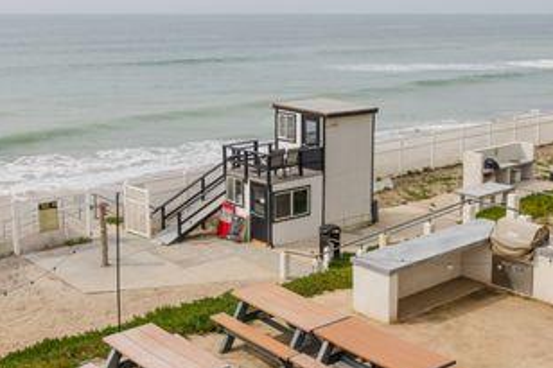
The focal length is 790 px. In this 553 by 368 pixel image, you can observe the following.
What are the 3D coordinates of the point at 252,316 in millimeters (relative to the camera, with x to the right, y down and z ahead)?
(-355, 1947, 11593)

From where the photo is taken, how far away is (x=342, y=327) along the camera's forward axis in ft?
31.9

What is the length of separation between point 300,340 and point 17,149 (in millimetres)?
32435

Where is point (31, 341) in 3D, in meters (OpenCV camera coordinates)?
(-4.20, 2.71, 13.57)

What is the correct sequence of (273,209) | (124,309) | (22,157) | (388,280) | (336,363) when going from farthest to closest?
1. (22,157)
2. (273,209)
3. (124,309)
4. (388,280)
5. (336,363)

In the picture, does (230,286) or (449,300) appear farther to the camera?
(230,286)

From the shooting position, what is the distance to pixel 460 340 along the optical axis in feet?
36.4

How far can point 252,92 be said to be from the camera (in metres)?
64.6

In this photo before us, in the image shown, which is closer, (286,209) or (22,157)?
(286,209)

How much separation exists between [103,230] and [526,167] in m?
13.8

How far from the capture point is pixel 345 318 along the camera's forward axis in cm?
996

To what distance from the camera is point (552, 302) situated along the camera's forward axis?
12.4 meters

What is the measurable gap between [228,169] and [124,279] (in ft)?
15.8

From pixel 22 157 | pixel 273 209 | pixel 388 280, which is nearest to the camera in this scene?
pixel 388 280

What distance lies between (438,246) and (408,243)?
1.79 ft

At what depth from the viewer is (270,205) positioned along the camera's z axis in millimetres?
19064

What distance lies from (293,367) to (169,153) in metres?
29.3

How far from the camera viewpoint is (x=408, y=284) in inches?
500

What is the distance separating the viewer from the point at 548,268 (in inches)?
486

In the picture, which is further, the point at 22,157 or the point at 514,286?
the point at 22,157

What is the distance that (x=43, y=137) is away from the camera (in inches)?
1684

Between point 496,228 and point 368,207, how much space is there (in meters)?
8.19

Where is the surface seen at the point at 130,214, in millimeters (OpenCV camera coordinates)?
(-3848, 803, 20800)
